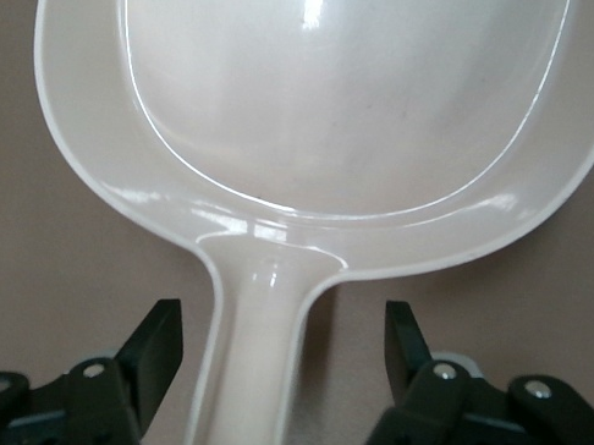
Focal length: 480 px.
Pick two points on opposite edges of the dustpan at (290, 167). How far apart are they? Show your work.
Actual span ~ 17.2 cm
Edge pixels: (56, 142), (566, 197)
Span in the image = sqrt((566 - 56)**2 + (197 - 142)**2) = 513 px
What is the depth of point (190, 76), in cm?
20.3
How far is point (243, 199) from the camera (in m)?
0.193
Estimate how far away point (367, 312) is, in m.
0.211
